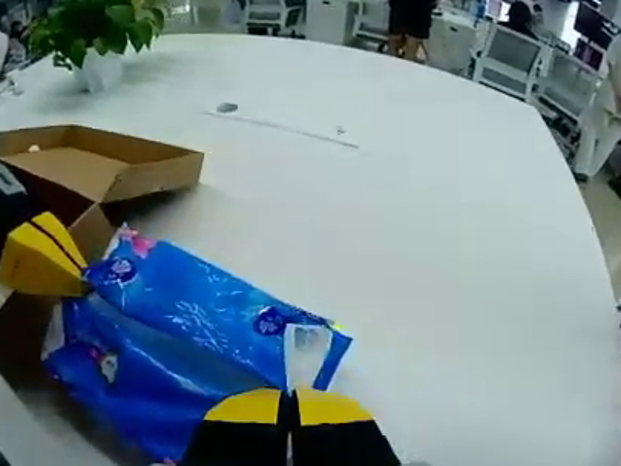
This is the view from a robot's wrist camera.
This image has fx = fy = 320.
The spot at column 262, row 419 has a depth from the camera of 8.0cm.
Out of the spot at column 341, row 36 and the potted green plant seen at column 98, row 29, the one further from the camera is the spot at column 341, row 36.
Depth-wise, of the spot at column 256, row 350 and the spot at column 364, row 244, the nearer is the spot at column 256, row 350.
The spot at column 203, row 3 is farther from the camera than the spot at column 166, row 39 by 299.2cm.
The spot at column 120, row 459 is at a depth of 17.0cm.
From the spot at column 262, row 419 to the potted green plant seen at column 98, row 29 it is 84.0cm.
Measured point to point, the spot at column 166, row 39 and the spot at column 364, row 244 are 122.0cm apart.
